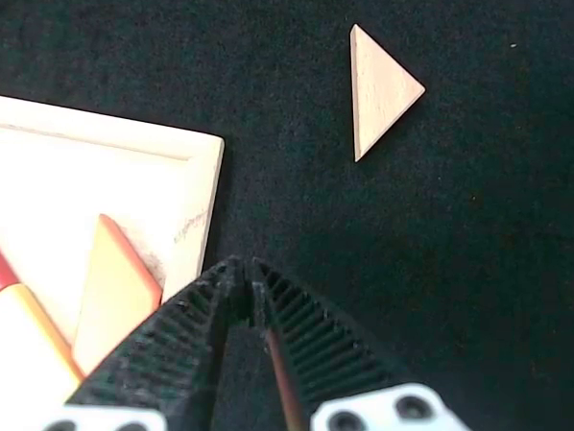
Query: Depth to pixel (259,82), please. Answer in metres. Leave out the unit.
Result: 0.162
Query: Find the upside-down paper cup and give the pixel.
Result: No upside-down paper cup in this image.
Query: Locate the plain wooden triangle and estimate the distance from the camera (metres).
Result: (380,89), 0.154 m
